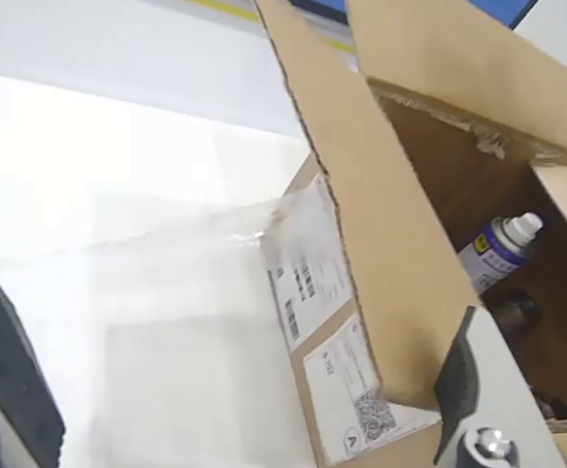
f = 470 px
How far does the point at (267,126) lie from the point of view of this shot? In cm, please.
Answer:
184.7 cm
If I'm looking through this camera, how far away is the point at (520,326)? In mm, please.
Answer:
436 mm
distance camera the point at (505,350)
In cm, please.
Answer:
10.7 cm
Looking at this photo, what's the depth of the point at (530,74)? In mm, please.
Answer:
443 mm
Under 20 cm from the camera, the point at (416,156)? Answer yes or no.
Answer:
no
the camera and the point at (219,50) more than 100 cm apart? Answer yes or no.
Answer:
yes
